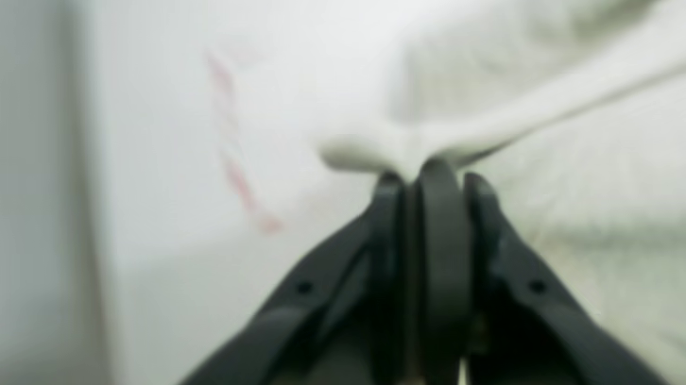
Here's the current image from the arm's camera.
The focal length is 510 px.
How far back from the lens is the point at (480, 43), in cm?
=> 30.2
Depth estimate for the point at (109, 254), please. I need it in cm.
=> 45.7
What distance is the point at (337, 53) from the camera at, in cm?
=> 36.7
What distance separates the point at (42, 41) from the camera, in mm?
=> 604
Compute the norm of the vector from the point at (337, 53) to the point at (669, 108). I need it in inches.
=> 8.5
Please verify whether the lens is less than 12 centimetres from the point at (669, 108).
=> no
